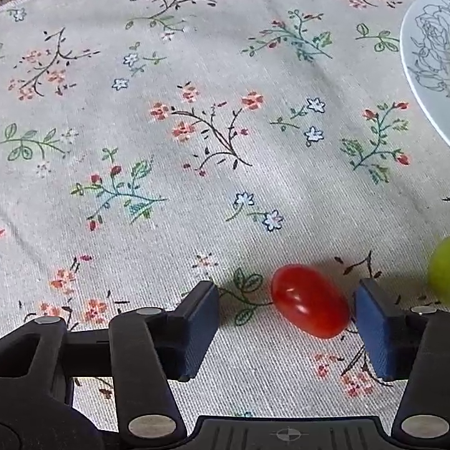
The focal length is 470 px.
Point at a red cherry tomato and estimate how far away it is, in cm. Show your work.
Position in the image: (304, 294)
Opposite edges: (277, 270), (340, 332)
Size in the image = √((340 − 277)² + (332 − 270)²) = 88 px
Actual size ≈ 3.1 cm
Depth = focal length × actual size / size in the image = 470 × 3.1 / 88 = 16.6 cm
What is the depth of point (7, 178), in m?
0.193
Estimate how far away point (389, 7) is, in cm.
27.6
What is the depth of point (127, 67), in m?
0.237
